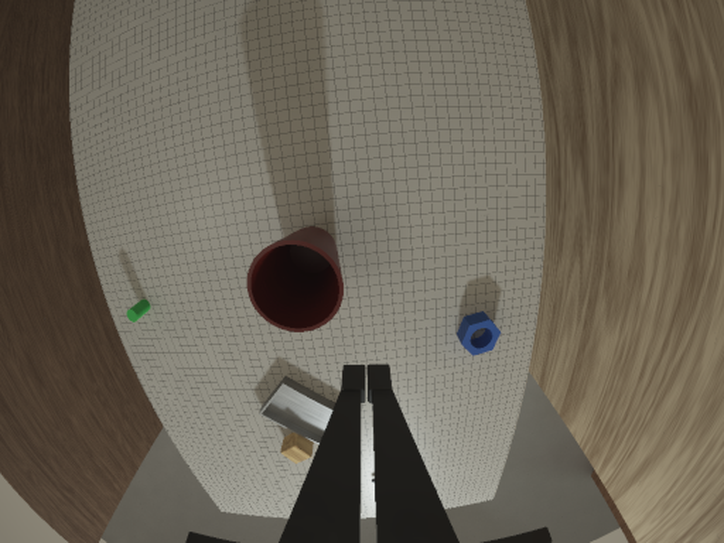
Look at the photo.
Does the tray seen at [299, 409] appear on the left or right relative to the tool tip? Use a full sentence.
Relative to my fingers, the tray is on my left.
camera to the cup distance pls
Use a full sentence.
The camera is separated from the cup by 28.6 cm.
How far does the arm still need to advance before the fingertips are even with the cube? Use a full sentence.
The approach-axis offset between the TCP and the cube is 13.1 cm.
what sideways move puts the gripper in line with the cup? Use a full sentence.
Laterally, the cup lies away from the gripper tips by 6.0 cm left.
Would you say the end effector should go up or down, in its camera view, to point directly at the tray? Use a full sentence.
Seen from the hand camera, aiming at the tray calls for a shift down.
